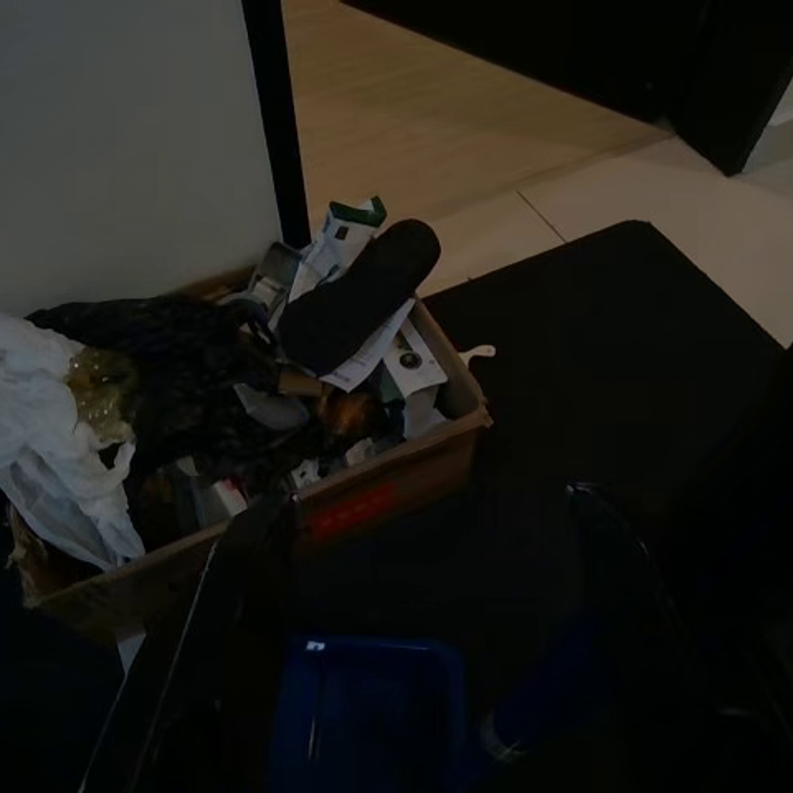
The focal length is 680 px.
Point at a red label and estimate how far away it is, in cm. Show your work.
Position in the image: (374, 503)
Edge pixels: (311, 530), (394, 492)
Apparent size = √((394 − 311)² + (530 − 492)²) = 91 px
Physical size ≈ 9.1 cm
Distance from the camera = focal length × physical size ÷ apparent size = 680 × 9.1 ÷ 91 = 68.0 cm
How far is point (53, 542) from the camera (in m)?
0.569
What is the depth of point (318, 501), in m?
0.610
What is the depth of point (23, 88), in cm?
50.2
